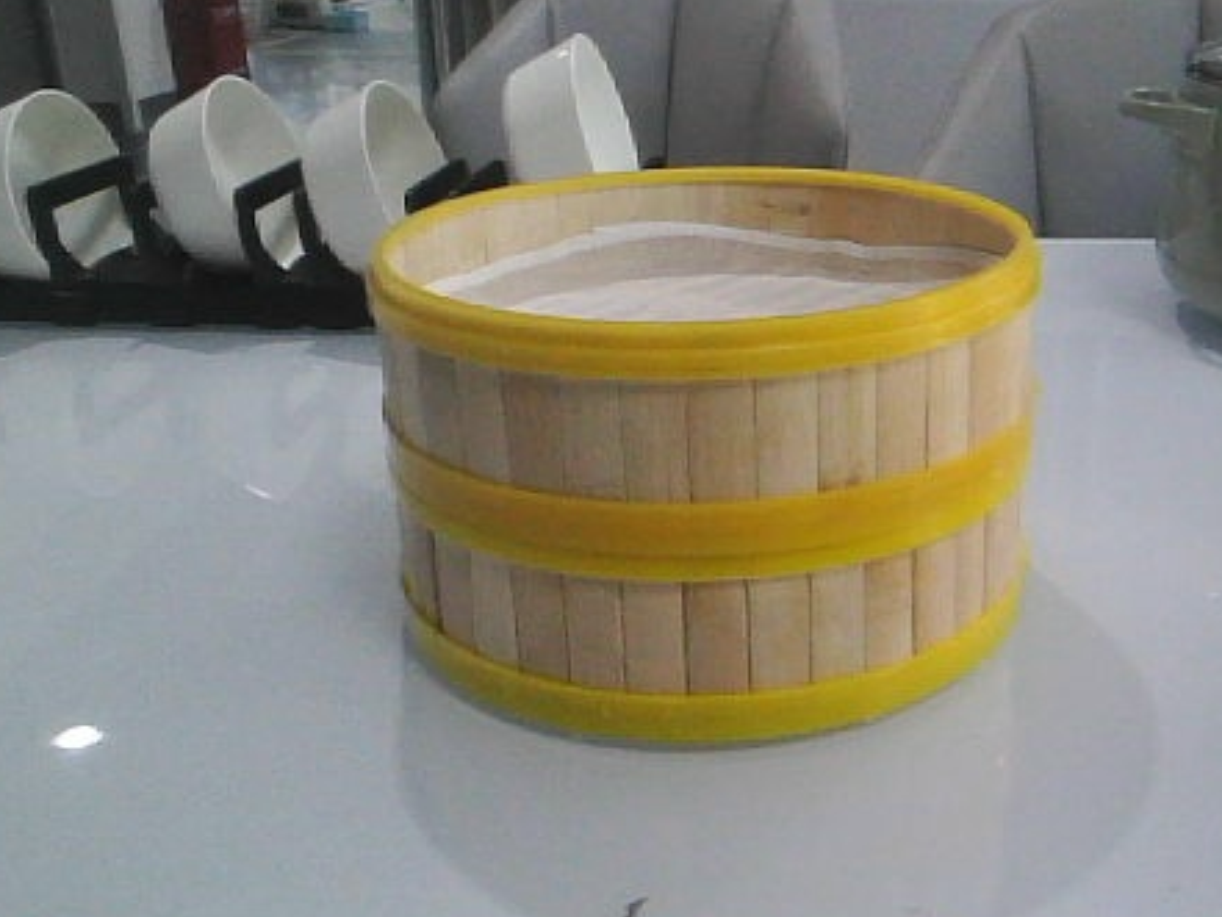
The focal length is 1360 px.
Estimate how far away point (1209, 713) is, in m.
0.422
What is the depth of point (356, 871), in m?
0.356
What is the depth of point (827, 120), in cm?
141.9
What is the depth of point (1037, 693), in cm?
43.1
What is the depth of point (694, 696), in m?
0.394
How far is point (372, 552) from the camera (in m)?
0.526
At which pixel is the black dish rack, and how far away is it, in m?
(98, 264), 0.844 m
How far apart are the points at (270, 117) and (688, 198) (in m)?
0.413
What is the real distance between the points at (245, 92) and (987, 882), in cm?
68.5
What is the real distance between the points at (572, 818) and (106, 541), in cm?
27.4
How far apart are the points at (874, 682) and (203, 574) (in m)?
0.268
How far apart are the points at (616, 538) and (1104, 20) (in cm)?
87.8
